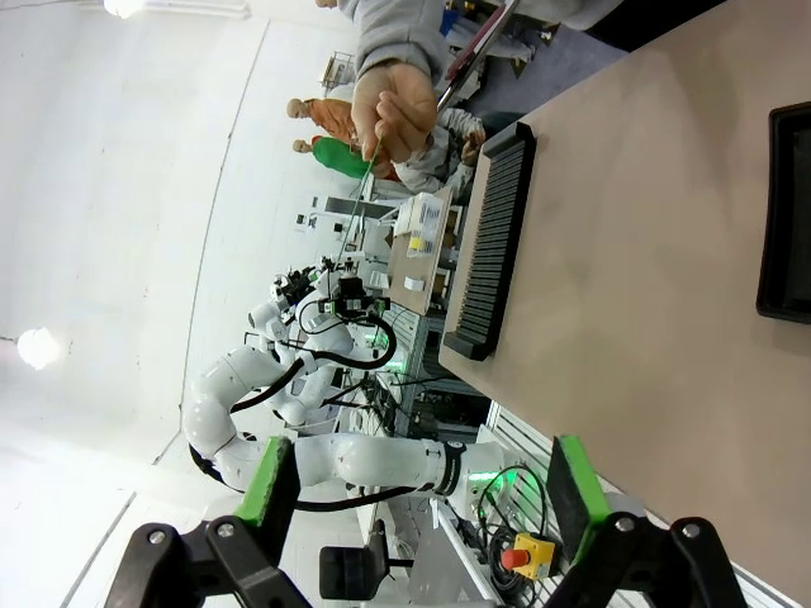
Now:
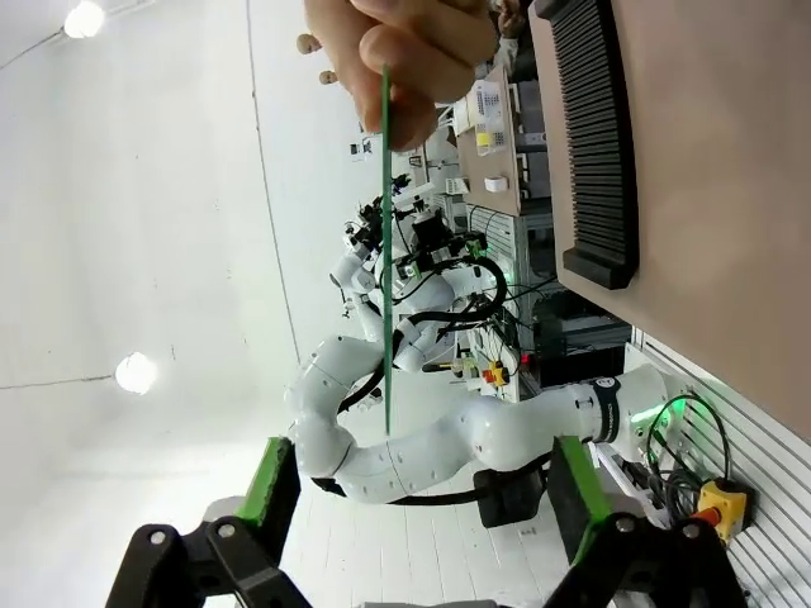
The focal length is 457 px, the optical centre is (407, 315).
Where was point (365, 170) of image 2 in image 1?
[303, 242]
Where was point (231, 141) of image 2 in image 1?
[194, 171]
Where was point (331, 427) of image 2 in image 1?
[225, 415]
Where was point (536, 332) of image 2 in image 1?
[413, 423]
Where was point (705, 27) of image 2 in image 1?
[580, 186]
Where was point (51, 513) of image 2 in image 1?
out of view
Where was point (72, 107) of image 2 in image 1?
[72, 75]
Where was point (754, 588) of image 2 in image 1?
out of view
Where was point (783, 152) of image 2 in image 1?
[600, 271]
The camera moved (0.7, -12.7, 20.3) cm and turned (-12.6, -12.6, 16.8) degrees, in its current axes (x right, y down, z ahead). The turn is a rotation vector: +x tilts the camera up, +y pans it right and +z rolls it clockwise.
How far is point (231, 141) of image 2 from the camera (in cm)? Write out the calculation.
Match in image 1: (194, 171)
Lens distortion: too large to triangulate
Depth by eye ≈ 450.4 cm
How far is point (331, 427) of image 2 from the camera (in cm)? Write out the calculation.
Match in image 1: (225, 415)
Lens distortion: too large to triangulate
Depth by eye ≈ 81.8 cm
